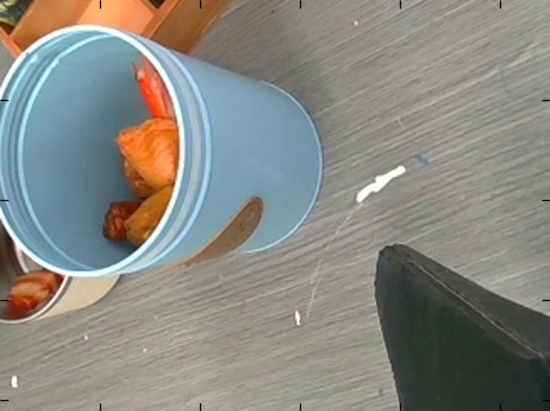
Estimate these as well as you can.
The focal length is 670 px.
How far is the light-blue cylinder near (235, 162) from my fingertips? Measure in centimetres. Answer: 13.6 centimetres.
